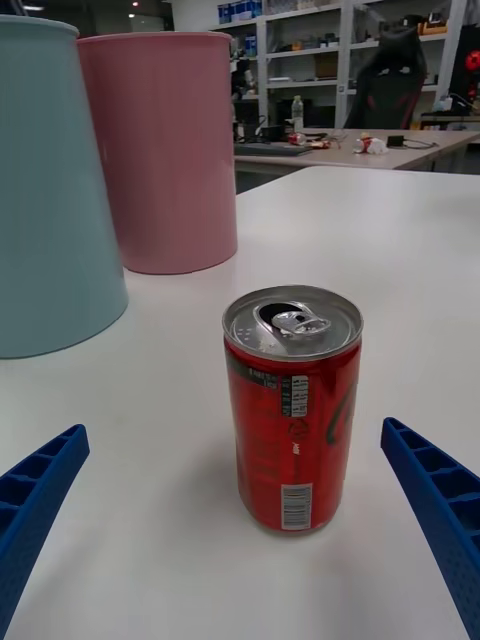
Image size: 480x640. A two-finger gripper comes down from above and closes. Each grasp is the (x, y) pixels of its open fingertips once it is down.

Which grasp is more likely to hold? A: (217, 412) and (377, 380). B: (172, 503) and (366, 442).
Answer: A

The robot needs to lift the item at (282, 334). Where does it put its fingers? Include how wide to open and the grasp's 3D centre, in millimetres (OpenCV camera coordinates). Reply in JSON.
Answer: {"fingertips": [[204, 378], [385, 382]], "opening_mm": 74, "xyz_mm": [22, 24, 162]}

